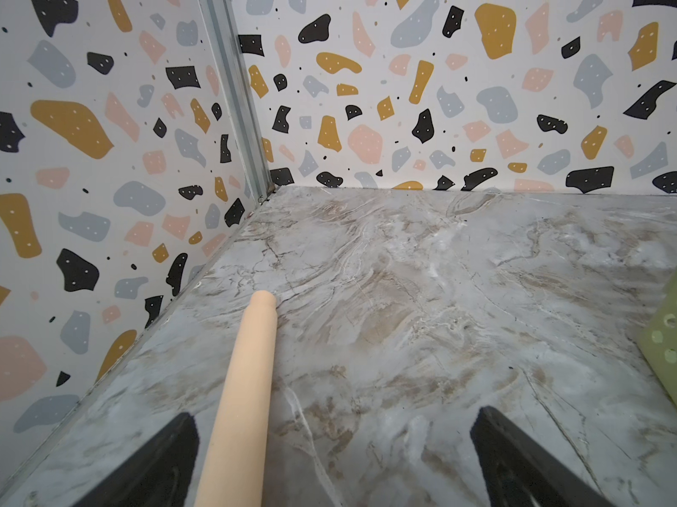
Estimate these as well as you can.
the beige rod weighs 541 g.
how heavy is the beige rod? the beige rod weighs 541 g.
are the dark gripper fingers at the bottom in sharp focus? no, they look blurry compared with the surface behind them.
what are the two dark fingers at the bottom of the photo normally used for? grabbing and holding things
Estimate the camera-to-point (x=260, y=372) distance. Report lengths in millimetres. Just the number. 204
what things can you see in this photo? a beige rod, part of a green object, two dark gripper fingers, a marbled surface and speckled panels
